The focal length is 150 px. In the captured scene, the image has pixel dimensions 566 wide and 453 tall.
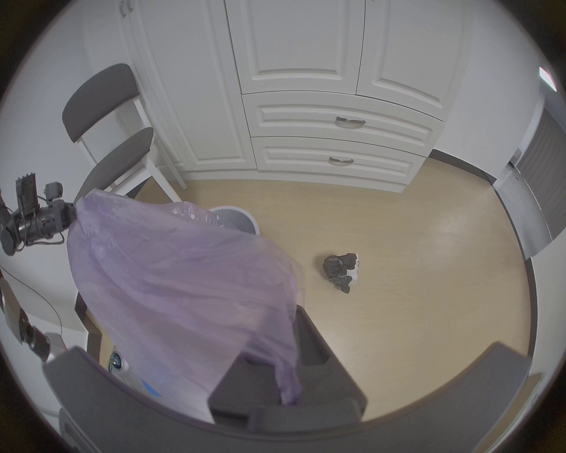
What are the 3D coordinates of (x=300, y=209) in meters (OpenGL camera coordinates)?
(0.082, 0.081, -0.697)

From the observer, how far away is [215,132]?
57.8cm

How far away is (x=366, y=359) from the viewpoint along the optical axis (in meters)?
0.366

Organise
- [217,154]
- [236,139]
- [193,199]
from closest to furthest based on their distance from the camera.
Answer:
[236,139], [217,154], [193,199]

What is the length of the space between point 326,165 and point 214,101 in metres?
0.547

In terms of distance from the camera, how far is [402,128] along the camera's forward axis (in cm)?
43.0

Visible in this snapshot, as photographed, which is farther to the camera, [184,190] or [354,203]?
[184,190]

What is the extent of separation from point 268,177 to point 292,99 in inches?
16.29

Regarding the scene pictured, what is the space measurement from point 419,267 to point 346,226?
0.376 metres

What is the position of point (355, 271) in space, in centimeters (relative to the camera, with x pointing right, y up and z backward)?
(24.2, -14.8, -47.2)

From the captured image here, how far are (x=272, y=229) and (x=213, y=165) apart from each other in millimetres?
486

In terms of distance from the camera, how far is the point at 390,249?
56.5cm

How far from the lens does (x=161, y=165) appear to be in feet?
2.488

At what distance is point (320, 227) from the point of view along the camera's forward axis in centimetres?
64.2

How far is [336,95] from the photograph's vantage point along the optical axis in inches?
15.71

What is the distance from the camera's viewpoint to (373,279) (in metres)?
0.509

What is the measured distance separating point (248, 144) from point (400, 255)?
820mm

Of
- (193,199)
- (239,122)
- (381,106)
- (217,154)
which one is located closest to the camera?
(381,106)

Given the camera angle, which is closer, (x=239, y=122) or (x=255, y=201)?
(x=239, y=122)

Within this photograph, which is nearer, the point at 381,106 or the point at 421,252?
the point at 381,106

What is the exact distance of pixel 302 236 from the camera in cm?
62.5

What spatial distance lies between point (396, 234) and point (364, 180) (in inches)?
12.01

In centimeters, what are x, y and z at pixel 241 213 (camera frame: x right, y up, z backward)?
(-11.5, 3.9, -41.5)
